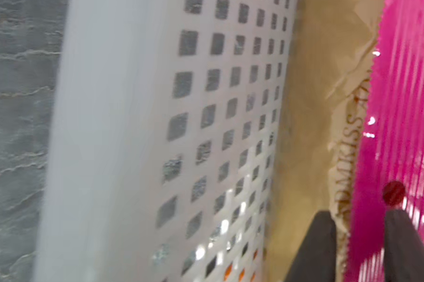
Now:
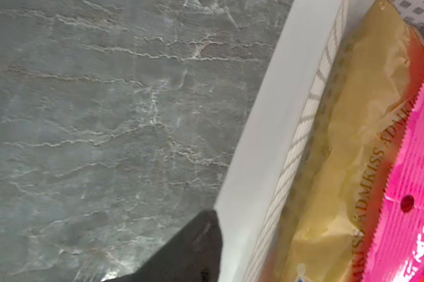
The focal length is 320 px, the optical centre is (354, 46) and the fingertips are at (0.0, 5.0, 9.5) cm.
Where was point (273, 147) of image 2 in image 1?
[110, 167]
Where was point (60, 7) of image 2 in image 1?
out of view
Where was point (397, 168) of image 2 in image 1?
[370, 145]
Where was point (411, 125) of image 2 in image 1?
[383, 76]
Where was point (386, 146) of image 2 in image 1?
[364, 109]
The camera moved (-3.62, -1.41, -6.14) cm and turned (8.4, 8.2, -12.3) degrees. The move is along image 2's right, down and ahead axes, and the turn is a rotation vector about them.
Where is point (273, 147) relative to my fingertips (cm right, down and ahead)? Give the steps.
In image 1: (110, 167)
Lens distortion: small
With the camera's turn undone = (110, 167) rotated by (-8.4, -8.2, 12.3) degrees = (-23, 173)
Disparity in x = -23 - 273 = -296 px
Pixels from centre = -23 - 354 = -377 px
Depth = (focal length * move right - pixels from centre * move ahead) / disparity = (320 * (-3.62) - (-377) * (-6.14)) / (-296) = (-1158.4 - 2314.78) / (-296) = -3473.18 / (-296) = 11.7 cm
Right of the camera ~ -3.0 cm
Down from the camera ~ 3.5 cm
Offset = (right, down, depth) - fingertips = (-3.0, 3.5, 11.7) - (0.0, 5.0, 9.5) = (-3.0, -1.5, 2.2) cm
Would the fingertips close on that exact spot? no
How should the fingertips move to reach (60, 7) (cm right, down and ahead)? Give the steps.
In image 1: out of view, so can't triangulate
Estimated depth ~ 18.9 cm
Right of the camera ~ -17.5 cm
Down from the camera ~ -2.2 cm
Offset = (right, down, depth) - fingertips = (-17.5, -2.2, 18.9) - (0.0, 5.0, 9.5) = (-17.5, -7.2, 9.4) cm
Would the fingertips close on that exact spot? no
